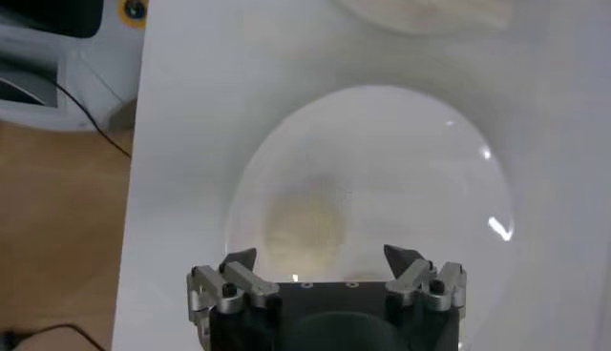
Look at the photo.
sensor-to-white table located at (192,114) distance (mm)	307
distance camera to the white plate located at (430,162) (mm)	344
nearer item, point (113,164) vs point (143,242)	point (143,242)
